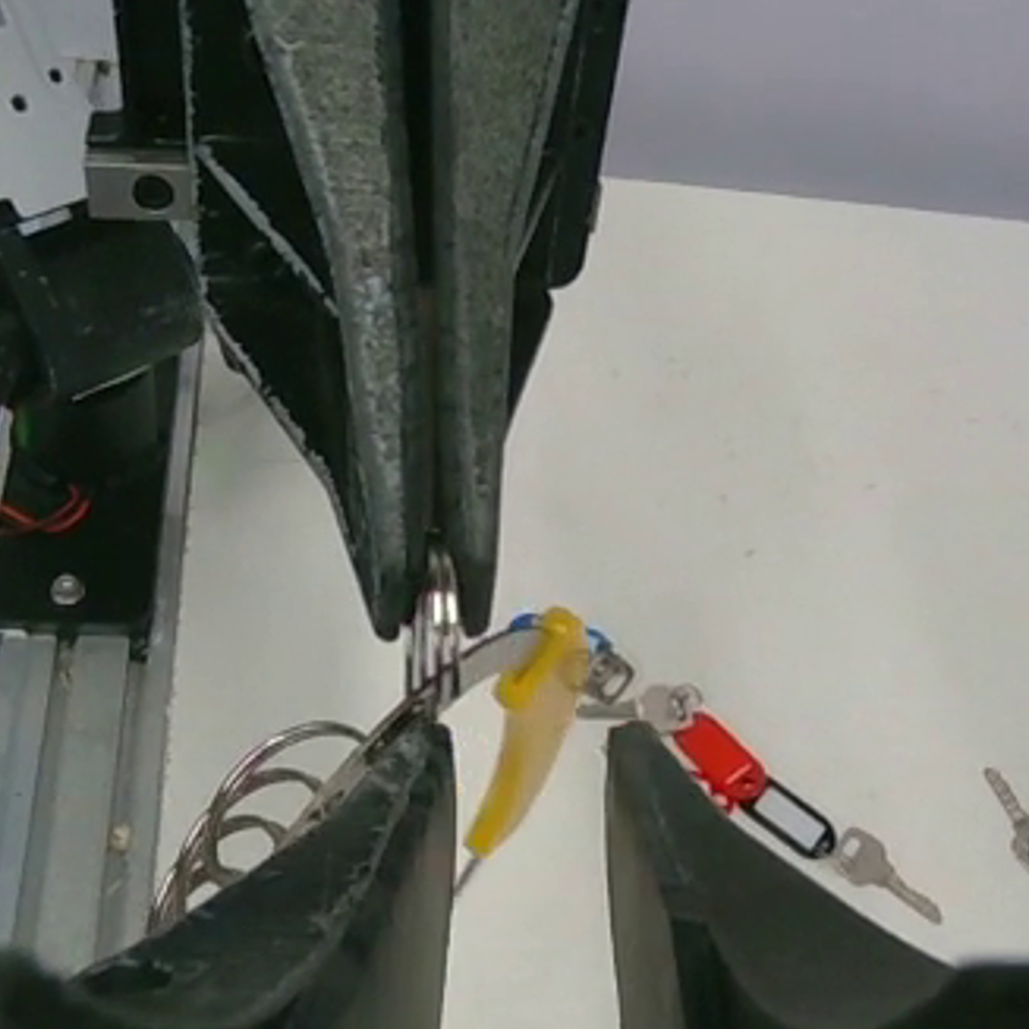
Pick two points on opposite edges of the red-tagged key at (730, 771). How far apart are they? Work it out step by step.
Physical span ≈ 4.4 cm
Edges: (686, 727), (757, 798)
Span in pixels = √((757 - 686)² + (798 - 727)²) = 100 px
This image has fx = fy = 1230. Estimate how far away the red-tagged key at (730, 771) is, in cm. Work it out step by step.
Depth = focal length × physical span / span in pixels = 1230 × 4.4 / 100 = 54.1 cm
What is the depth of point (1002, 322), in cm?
75.9
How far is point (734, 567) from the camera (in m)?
0.605
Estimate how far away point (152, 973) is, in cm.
7.4
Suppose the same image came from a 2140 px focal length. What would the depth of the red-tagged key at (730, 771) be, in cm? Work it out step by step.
Depth = focal length × physical span / span in pixels = 2140 × 4.4 / 100 = 94.2 cm
